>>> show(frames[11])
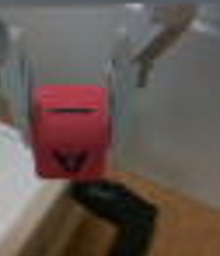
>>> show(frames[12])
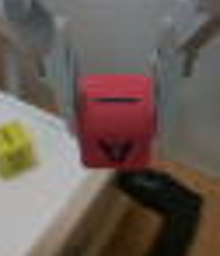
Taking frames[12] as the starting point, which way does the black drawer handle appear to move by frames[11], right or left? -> left
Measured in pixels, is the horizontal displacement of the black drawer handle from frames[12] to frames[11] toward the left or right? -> left
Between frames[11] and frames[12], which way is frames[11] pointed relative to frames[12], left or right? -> right
